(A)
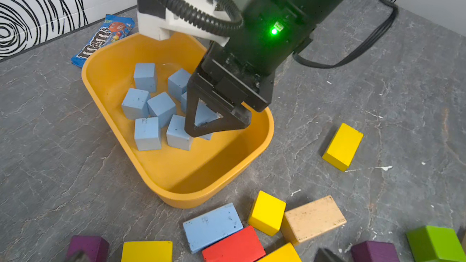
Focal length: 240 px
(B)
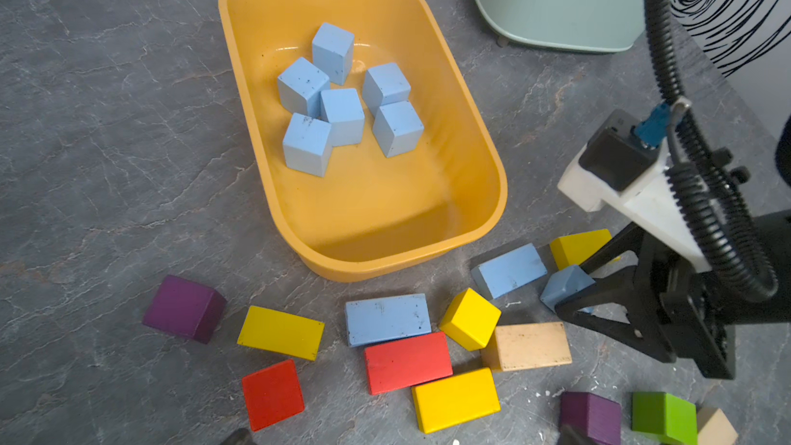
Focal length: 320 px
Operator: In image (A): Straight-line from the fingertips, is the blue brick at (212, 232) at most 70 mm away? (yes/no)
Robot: no
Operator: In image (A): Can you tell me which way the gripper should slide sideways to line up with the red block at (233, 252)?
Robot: right
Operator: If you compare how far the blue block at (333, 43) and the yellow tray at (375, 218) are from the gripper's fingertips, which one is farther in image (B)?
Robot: the blue block
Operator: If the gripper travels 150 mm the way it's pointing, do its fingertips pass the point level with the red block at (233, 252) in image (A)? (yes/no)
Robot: yes
